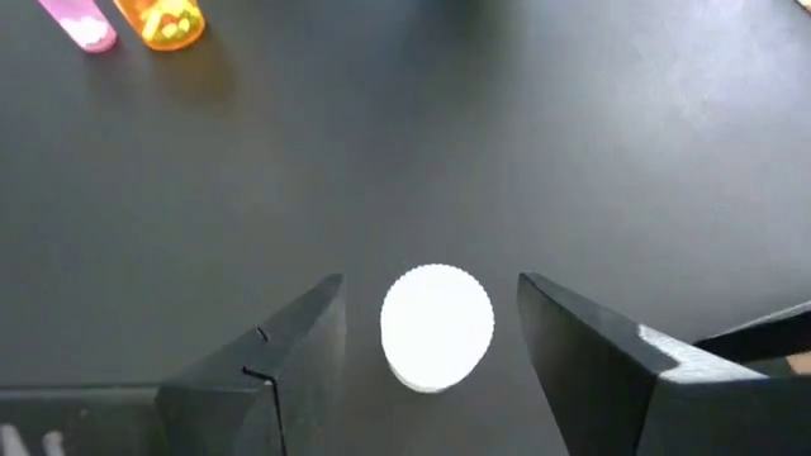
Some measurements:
1. If the orange bottle seen at <167, 20> got shoved away from the white cap seen at <437, 309>, would it move to the right from the camera's view?
no
2. Printed on a clear overhead transparency and flipped over, which side of the white cap seen at <437, 309> would the pink bottle seen at <94, 36> show up on, right or left?
right
3. With only the camera's flash lighting them and equally reflective surfaces, which should I tell someone will look brighter, the pink bottle seen at <94, 36> or the white cap seen at <437, 309>?
the white cap
4. If a vertical line through the gripper splits the frame and I delete the piece holding the pink bottle seen at <94, 36>, is it the left or right piece that gets deleted?
left
5. To get the white cap seen at <437, 309> sharp after focusing on the pink bottle seen at <94, 36>, would the focus have to move closer in?
yes
6. Someone sharing the camera's viewpoint is told to glance toward the orange bottle seen at <167, 20>. With 12 o'clock straight ahead, should they glance nearer 9 o'clock or 3 o'clock?
9 o'clock
